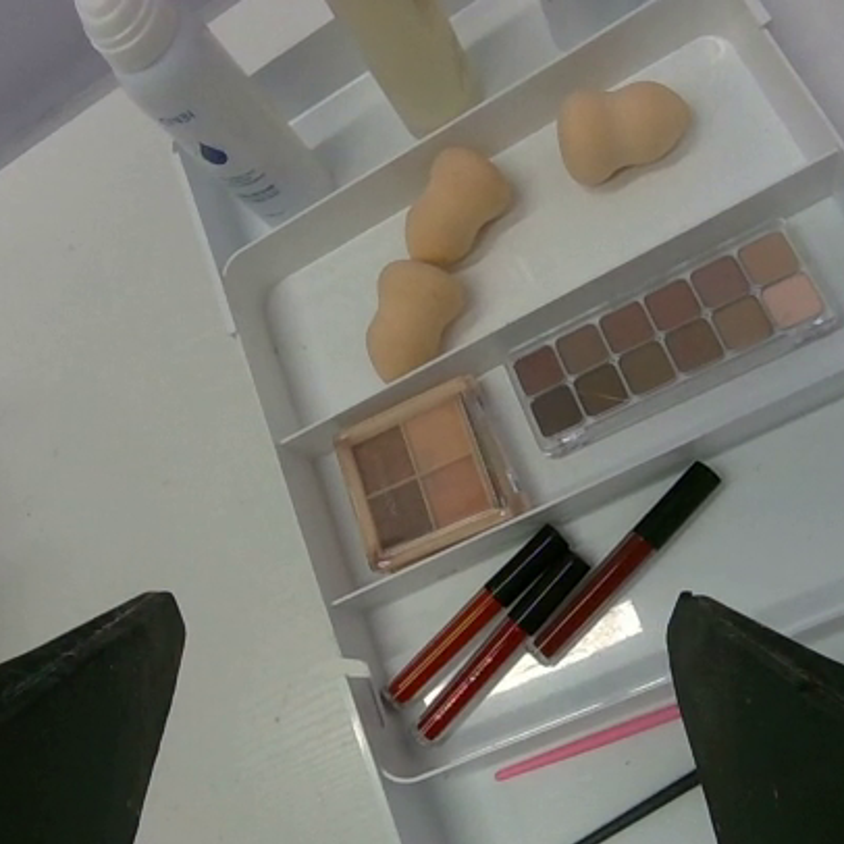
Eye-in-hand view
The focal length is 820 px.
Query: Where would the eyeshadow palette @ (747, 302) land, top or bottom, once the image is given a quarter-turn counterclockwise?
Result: Top
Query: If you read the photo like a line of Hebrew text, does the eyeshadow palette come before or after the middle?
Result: Before
